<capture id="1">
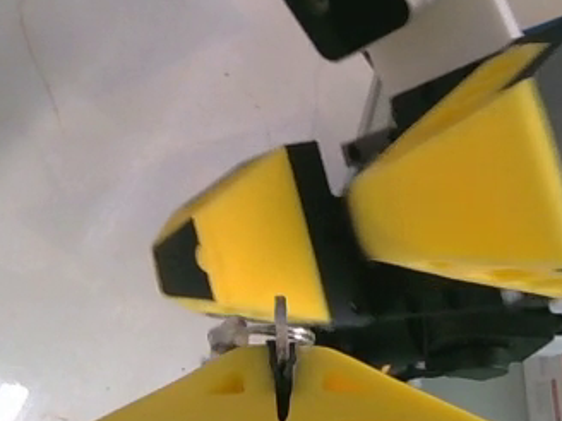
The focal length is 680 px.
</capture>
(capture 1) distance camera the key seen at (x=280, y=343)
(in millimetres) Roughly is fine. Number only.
90
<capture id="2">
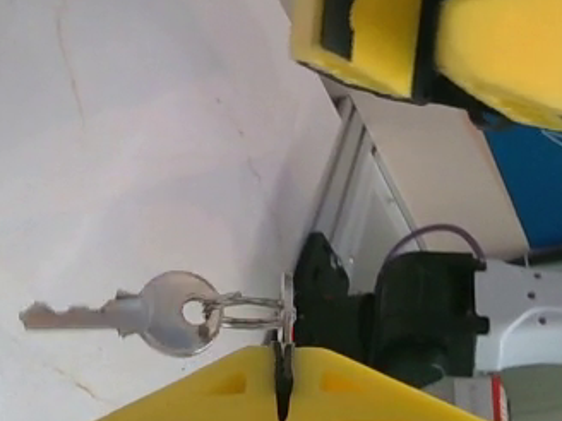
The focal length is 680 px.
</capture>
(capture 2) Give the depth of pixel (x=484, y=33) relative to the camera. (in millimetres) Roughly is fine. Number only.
134
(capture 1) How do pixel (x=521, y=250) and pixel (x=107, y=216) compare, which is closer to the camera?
pixel (x=521, y=250)
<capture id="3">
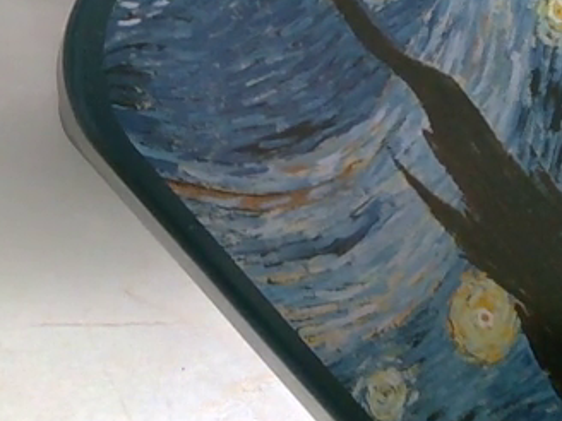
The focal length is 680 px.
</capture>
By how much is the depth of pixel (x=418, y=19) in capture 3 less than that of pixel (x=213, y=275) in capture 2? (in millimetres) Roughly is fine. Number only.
378
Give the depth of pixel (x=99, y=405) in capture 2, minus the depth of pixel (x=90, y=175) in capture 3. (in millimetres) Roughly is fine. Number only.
229
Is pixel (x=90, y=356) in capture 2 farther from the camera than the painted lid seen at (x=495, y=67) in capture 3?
yep
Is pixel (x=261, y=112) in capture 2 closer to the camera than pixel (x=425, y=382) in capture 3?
nope
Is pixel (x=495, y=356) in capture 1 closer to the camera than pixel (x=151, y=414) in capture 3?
nope
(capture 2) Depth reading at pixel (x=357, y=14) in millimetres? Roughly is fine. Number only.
162
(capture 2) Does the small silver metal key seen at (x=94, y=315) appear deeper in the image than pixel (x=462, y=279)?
nope
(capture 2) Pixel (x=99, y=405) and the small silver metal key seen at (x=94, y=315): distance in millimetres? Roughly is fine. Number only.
48
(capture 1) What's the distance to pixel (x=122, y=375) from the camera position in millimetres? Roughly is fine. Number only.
346
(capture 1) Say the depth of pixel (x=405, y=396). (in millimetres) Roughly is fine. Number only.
78
